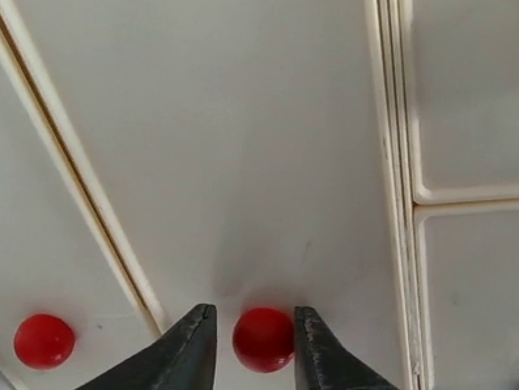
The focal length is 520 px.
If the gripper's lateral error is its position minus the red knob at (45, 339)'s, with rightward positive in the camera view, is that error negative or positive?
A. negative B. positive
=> B
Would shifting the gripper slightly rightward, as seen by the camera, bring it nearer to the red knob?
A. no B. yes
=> A
